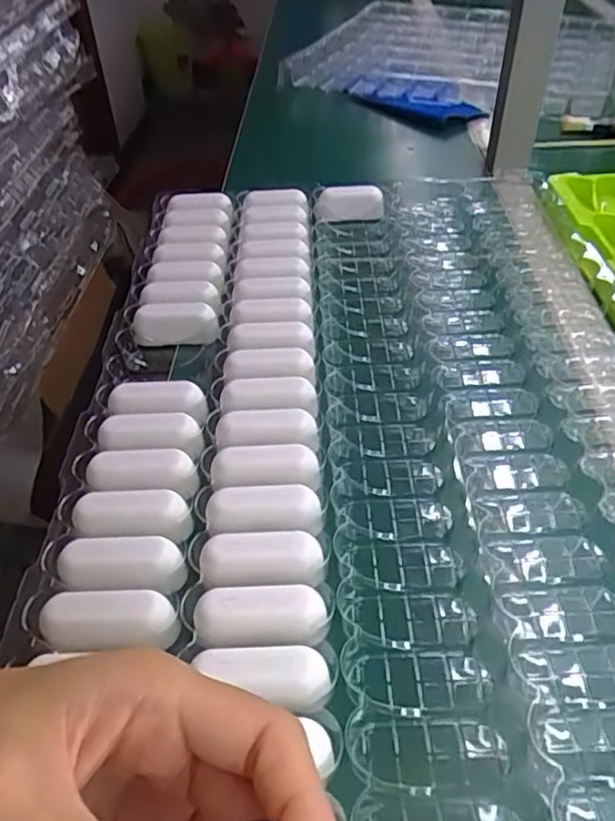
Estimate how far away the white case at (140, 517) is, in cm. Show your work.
Edge pixels: (72, 511), (193, 520)
True span ≈ 6.7 cm
Span in the image = √((193 − 72)² + (520 − 511)²) = 121 px
Focal length ≈ 620 px
Depth = focal length × true span / span in the image = 620 × 6.7 / 121 = 34.3 cm
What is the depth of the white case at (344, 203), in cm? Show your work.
Edge pixels: (313, 206), (383, 203)
True span ≈ 7.0 cm
Span in the image = √((383 − 313)² + (206 − 203)²) = 70 px
Depth = focal length × true span / span in the image = 620 × 7.0 / 70 = 62.0 cm
